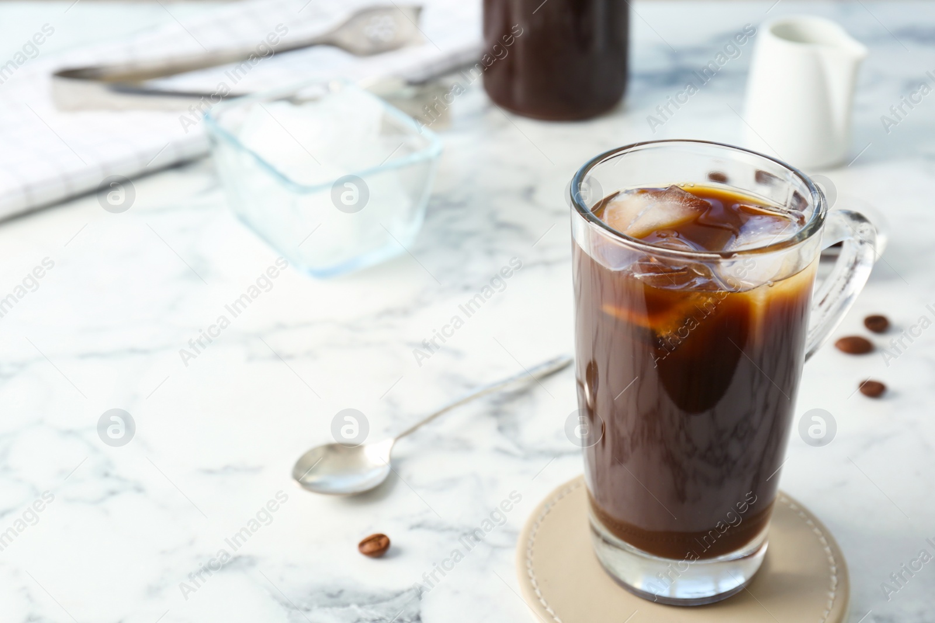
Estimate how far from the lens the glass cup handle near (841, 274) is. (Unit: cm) The glass cup handle near (841, 274) sits about 44 centimeters away.
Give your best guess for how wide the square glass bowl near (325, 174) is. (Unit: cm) Around 10 centimeters, I'd say.
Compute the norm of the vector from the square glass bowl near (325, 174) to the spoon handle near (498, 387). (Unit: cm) I'd say 13 centimeters.
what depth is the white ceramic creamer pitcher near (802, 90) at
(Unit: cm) Roughly 63 centimeters from the viewpoint.
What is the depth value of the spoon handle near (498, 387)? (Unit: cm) Maybe 52 centimeters.
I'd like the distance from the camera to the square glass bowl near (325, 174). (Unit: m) Roughly 0.59 meters from the viewpoint.
